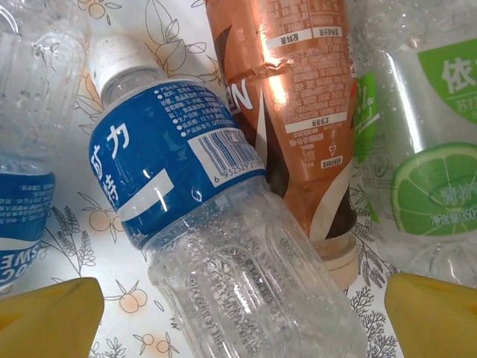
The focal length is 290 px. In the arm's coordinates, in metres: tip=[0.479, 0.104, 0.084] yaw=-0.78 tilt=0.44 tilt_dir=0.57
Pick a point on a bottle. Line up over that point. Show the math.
Bottle: at (242, 279)
Going straight down, the gripper lands at: (244, 289)
Offset right in the picture ≈ -0.001 m
Offset up in the picture ≈ 0.004 m
Picture right, in the arm's axes = (cos(yaw), sin(yaw)) = (cos(-0.78), sin(-0.78)) = (0.711, -0.703)
Picture up, in the arm's axes = (-sin(yaw), cos(yaw)) = (0.703, 0.711)
Move = offset right × picture right + offset up × picture up = -0.001 × (0.711, -0.703) + 0.004 × (0.703, 0.711) = (0.002, 0.004) m
Goal = tip + move = (0.479, 0.104) + (0.002, 0.004) = (0.481, 0.108) m
Distance to move = √(0.002² + 0.004²) = 0.004 m
Lined up before the move (within 0.02 m)? 0.004 < 0.02, so yes
